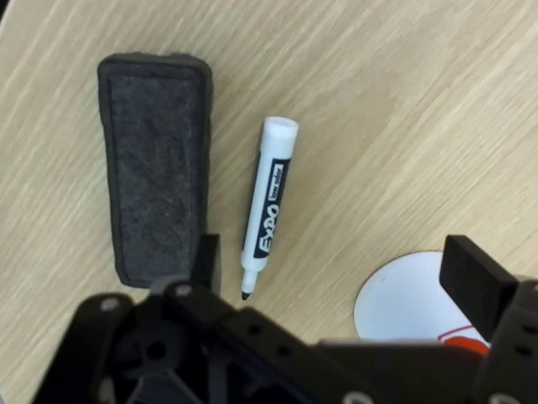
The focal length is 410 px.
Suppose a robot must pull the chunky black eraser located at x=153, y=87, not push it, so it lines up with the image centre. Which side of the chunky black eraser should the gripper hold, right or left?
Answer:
right
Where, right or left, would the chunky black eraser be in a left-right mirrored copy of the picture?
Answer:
right
